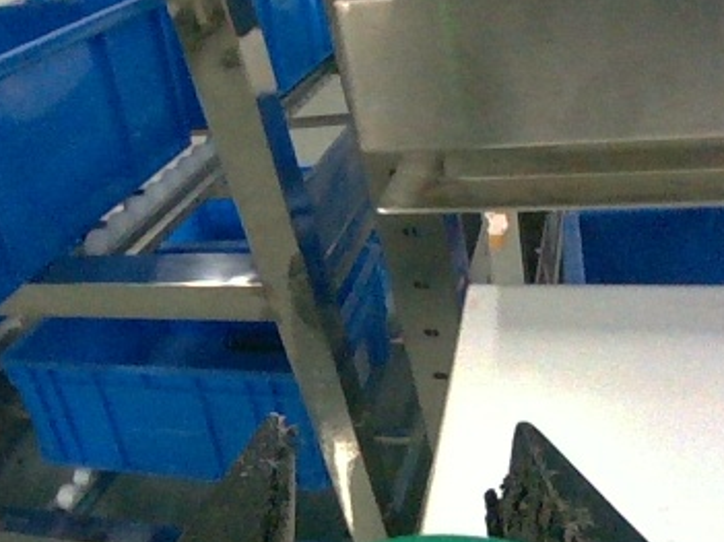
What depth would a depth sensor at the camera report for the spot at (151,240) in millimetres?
760
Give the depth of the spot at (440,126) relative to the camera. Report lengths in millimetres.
372
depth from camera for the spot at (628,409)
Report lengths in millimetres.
392
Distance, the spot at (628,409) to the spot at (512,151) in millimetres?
134
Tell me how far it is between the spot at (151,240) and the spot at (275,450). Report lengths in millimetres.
699
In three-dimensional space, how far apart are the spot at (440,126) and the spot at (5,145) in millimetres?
389
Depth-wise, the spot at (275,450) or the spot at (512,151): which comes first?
spot at (275,450)
